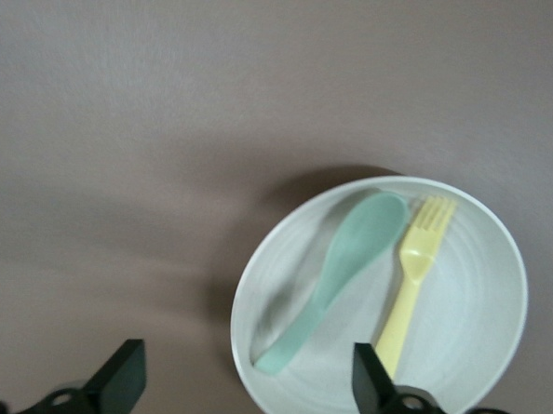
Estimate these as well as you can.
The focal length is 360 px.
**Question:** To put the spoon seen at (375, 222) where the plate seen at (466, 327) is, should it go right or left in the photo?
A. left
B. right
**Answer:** B

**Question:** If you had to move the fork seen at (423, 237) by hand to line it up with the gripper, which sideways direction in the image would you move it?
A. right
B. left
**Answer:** B

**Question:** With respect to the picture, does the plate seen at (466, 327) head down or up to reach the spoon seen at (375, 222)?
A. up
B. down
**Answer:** A

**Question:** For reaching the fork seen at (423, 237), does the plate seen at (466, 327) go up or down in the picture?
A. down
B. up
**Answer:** B

